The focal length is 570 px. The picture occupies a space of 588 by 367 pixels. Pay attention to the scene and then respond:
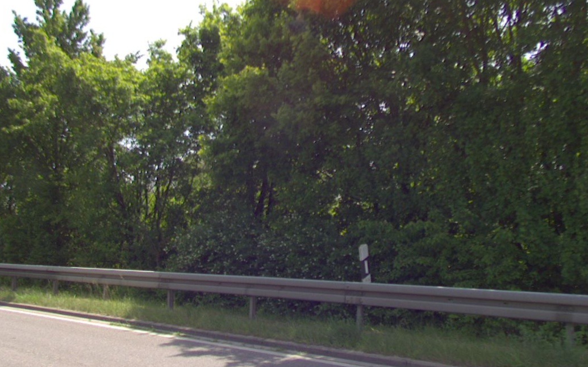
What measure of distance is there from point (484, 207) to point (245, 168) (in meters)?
4.67

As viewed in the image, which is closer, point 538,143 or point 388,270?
point 538,143

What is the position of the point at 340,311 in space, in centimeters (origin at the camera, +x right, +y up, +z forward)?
(85, -232, 1054)

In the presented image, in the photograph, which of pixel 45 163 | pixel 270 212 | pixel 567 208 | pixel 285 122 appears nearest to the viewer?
pixel 567 208

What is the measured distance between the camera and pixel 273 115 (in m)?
11.9

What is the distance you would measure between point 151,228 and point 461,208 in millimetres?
9971

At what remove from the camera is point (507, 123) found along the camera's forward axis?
31.3 feet

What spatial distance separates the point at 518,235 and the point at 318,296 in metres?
3.30

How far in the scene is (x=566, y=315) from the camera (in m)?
6.51

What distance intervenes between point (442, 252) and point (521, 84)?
2.92 m

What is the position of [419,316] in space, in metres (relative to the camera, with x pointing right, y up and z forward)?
(2.12, -2.21, 9.84)

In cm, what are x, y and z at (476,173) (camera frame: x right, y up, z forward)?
(302, 14, 995)

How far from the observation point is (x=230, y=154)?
38.4 ft

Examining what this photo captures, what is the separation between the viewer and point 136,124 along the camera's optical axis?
15.6 metres

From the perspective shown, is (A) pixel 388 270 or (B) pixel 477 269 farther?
(A) pixel 388 270

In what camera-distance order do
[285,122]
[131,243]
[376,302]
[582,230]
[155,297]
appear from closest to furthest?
[376,302], [582,230], [285,122], [155,297], [131,243]

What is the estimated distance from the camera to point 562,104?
354 inches

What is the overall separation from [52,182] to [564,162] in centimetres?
1534

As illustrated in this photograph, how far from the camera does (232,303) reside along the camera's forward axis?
12.1m

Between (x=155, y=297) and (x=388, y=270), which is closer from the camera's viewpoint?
(x=388, y=270)

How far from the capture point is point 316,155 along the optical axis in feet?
39.9

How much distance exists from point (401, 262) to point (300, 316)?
102 inches

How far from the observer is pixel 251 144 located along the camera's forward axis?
39.7 ft
